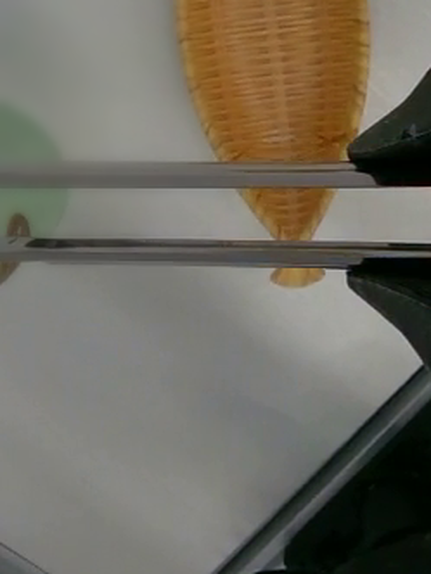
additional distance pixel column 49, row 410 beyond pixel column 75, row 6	11.7 centimetres
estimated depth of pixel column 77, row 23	40.5 centimetres
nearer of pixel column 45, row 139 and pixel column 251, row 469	pixel column 45, row 139
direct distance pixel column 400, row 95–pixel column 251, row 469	28.9 centimetres
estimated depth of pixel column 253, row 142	39.8 centimetres
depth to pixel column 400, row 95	39.6 centimetres
